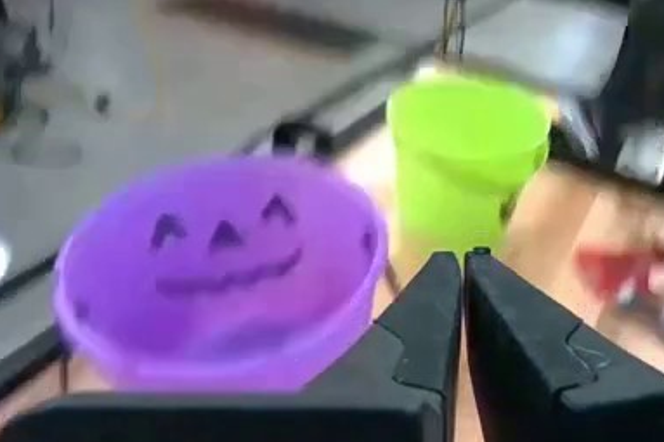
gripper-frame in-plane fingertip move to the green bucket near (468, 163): Right 0.03 m, then down 0.09 m.
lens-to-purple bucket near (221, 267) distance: 0.41 m.
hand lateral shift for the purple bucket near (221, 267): Left 0.15 m.
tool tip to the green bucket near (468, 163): 0.34 m.
